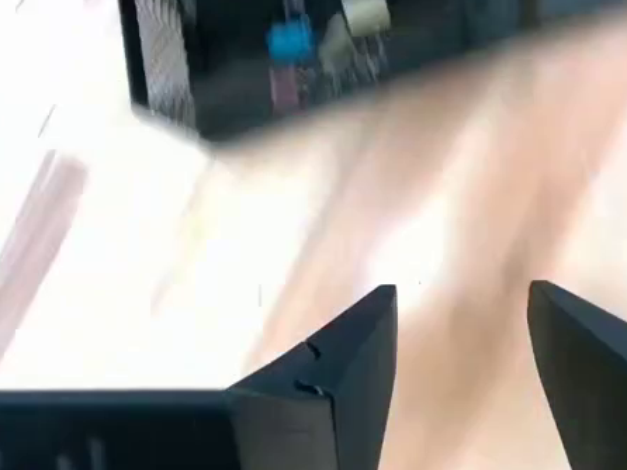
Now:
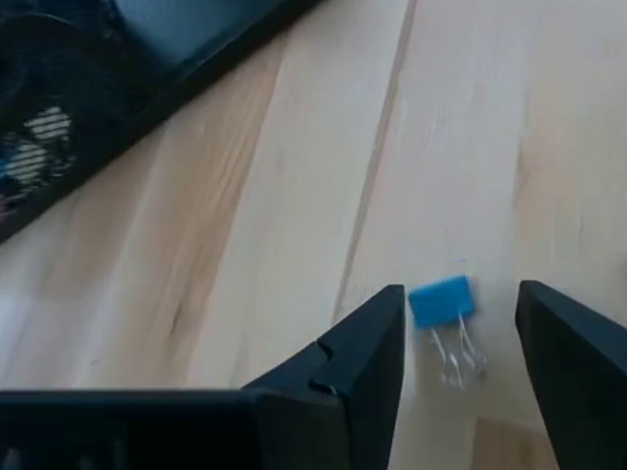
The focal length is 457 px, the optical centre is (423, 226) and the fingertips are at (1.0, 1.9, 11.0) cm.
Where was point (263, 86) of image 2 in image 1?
out of view
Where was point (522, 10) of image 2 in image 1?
out of view
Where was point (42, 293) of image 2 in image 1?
[344, 189]
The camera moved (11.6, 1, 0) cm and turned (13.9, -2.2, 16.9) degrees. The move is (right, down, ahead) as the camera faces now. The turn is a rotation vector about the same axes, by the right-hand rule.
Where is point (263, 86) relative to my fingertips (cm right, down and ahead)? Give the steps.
Same point in image 1: out of view, so can't triangulate
Depth ≈ 15.5 cm
Right of the camera = (x - centre x) × depth / focal length = (263 - 423) × 15.5 / 457 = -5.4 cm
Down from the camera = (y - centre y) × depth / focal length = (86 - 226) × 15.5 / 457 = -4.7 cm
From the fingertips = (right, down, depth) - fingertips = (-5.4, -4.7, 15.5) - (1.0, 1.9, 11.0) = (-6.4, -6.6, 4.5) cm
Between the fingers? no
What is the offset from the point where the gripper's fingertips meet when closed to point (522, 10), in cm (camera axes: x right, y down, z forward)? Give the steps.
Same point in image 1: out of view, so can't triangulate
Depth ≈ 13.0 cm
Right of the camera = (x - centre x) × depth / focal length = (522 - 423) × 13.0 / 457 = 2.8 cm
Down from the camera = (y - centre y) × depth / focal length = (10 - 226) × 13.0 / 457 = -6.1 cm
From the fingertips = (right, down, depth) - fingertips = (2.8, -6.1, 13.0) - (1.0, 1.9, 11.0) = (1.8, -8.0, 2.0) cm
Between the fingers? no
